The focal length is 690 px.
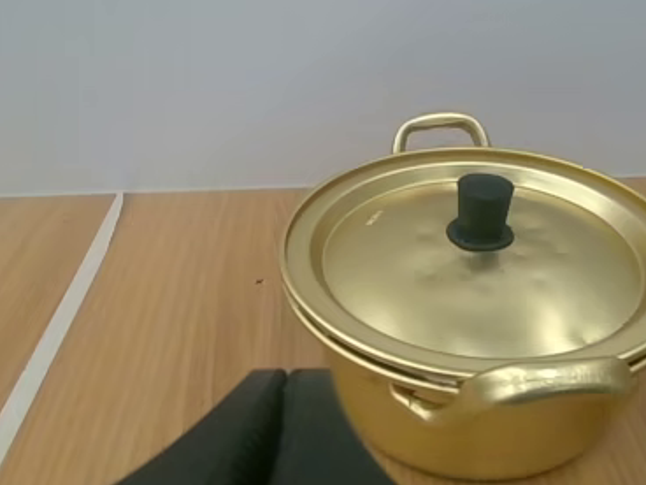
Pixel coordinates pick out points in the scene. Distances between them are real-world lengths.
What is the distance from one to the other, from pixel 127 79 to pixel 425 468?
323 millimetres

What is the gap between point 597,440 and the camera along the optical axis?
0.274 meters

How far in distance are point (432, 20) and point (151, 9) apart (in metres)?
0.177

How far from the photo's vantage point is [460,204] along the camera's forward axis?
27.3cm

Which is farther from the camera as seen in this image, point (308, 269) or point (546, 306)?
point (308, 269)

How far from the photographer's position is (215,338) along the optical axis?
1.170 ft

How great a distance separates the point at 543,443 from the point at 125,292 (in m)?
0.248

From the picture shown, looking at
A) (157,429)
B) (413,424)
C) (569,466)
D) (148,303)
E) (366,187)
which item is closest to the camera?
(413,424)

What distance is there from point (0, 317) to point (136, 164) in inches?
6.03

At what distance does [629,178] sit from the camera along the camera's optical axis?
49.1 cm

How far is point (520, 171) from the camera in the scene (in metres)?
0.340

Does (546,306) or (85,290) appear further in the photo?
(85,290)

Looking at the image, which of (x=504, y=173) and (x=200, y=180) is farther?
(x=200, y=180)

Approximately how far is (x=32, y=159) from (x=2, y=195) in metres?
0.040

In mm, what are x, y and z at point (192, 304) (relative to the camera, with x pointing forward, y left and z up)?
(384, 72, -35)

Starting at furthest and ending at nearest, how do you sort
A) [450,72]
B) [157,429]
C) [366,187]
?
[450,72], [366,187], [157,429]

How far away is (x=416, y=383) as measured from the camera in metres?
0.222

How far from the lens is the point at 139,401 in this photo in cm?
32.0

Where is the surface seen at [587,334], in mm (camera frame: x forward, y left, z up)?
(236, -94, -33)

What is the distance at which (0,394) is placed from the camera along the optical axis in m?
0.329

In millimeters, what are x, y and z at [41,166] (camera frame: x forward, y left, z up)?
(494, 197, 54)

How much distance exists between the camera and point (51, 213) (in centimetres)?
48.2

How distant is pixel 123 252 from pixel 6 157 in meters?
0.131
